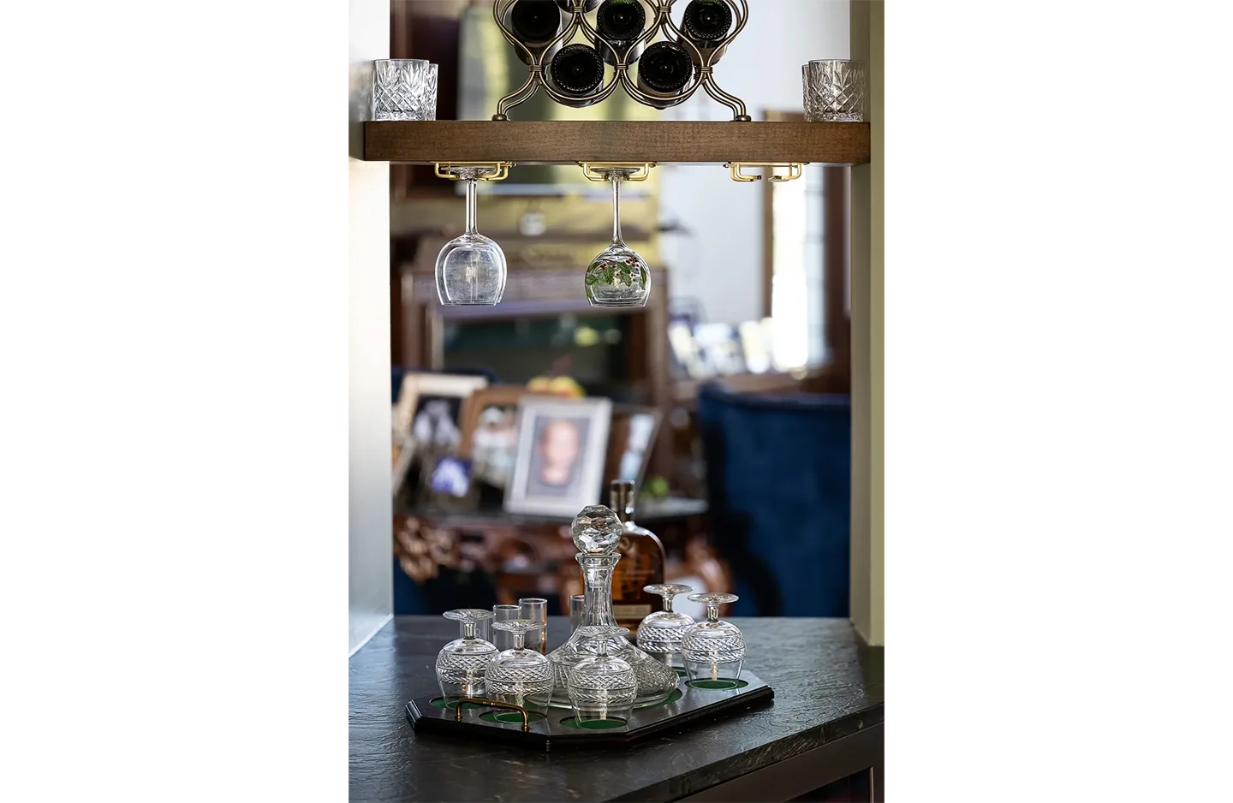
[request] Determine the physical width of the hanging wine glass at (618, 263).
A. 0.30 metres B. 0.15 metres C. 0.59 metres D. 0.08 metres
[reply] D
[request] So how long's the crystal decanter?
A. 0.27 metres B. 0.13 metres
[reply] A
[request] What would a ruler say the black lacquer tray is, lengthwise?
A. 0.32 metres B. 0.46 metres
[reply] B
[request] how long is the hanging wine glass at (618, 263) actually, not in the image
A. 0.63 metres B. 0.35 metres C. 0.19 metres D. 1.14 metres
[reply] C
